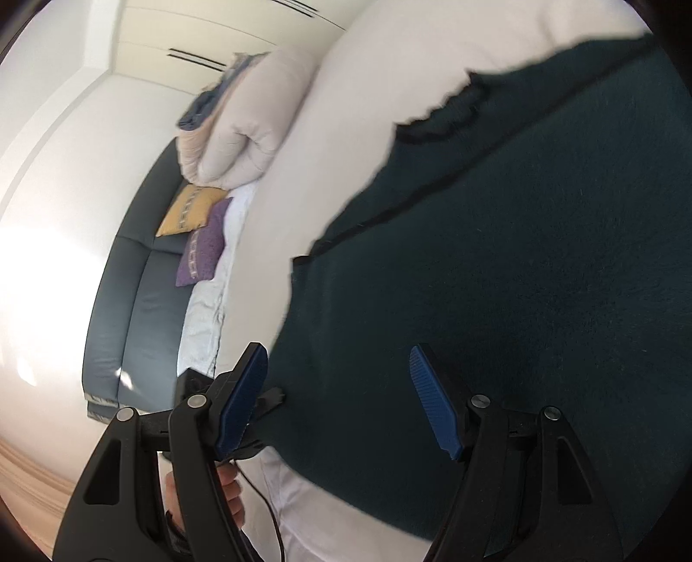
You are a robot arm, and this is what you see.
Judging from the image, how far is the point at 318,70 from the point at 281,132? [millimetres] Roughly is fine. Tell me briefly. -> 416 mm
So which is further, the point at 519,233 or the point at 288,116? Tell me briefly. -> The point at 288,116 is farther.
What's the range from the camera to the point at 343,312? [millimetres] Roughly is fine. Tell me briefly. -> I'd estimate 212 mm.
